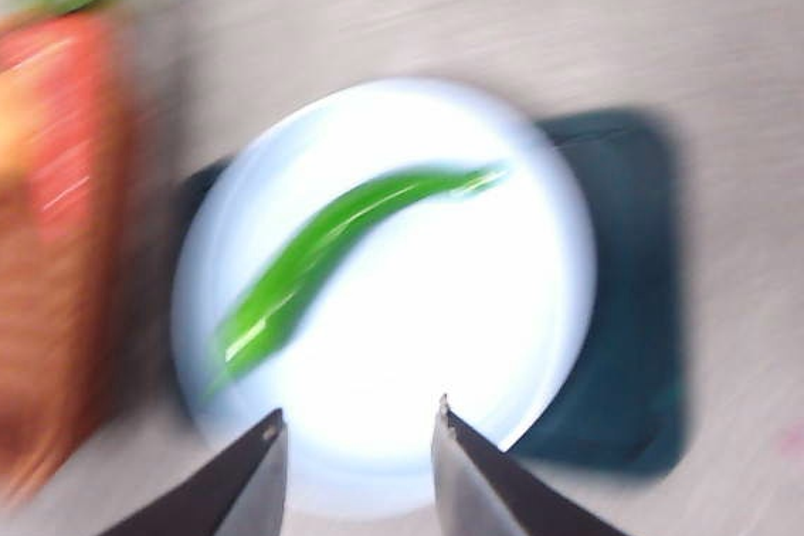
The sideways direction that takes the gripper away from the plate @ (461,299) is left.
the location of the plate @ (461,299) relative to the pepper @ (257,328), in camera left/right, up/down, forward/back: 0.100 m right, 0.014 m up and 0.020 m back
